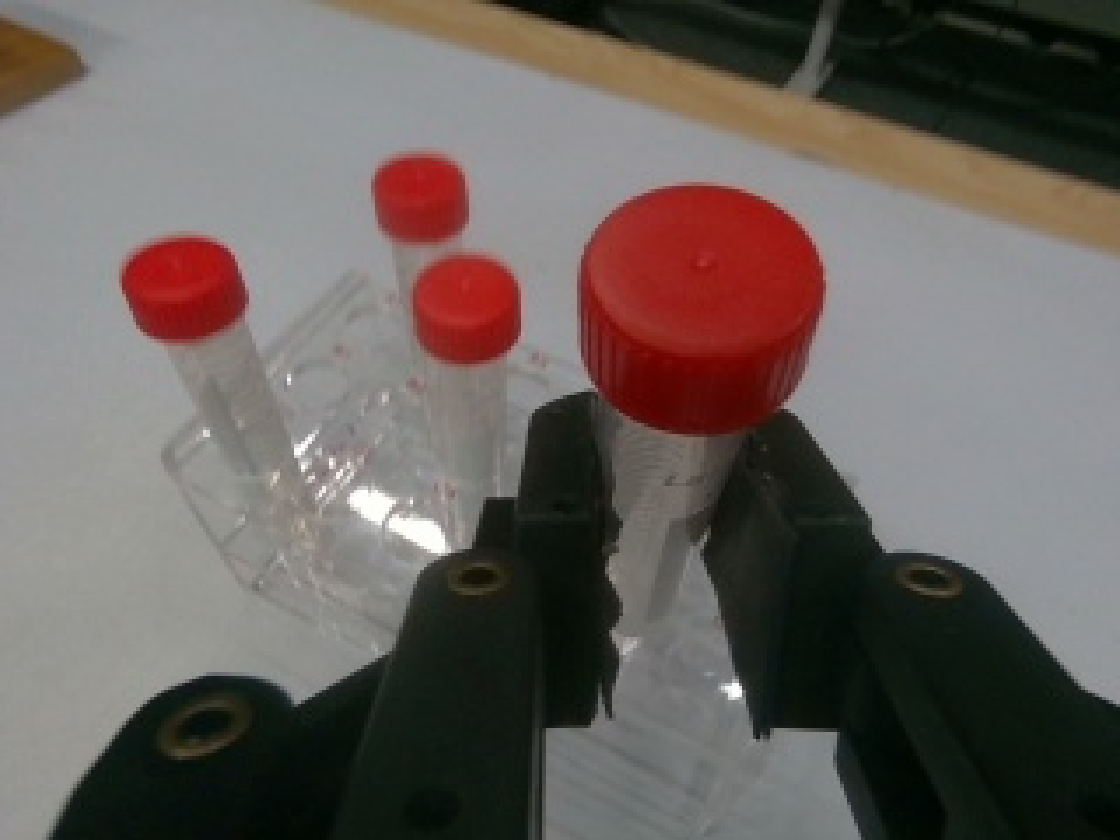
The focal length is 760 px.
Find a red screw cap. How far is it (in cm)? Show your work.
Pixel: (180, 274)
Edge pixels: (132, 306), (235, 272)
Apparent size = sqrt((235 - 132)^2 + (306 - 272)^2) = 108 px
Physical size: about 1.9 cm
Depth = focal length * physical size / apparent size = 760 * 1.9 / 108 = 13.4 cm
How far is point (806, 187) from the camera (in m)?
0.39
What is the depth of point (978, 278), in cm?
35.1
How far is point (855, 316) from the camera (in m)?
0.33
